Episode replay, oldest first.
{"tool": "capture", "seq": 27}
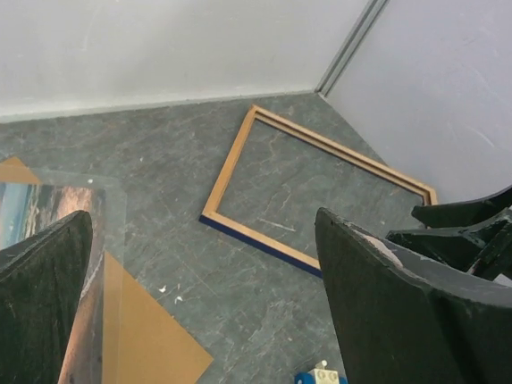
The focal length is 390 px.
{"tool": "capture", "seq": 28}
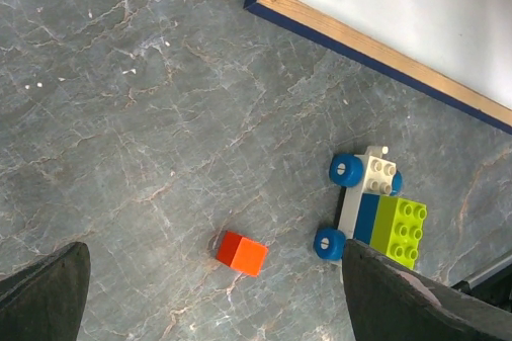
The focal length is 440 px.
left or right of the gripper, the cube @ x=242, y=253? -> right
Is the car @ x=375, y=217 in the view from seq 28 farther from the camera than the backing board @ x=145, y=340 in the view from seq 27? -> nope
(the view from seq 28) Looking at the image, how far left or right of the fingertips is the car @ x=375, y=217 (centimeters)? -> 12.6cm right
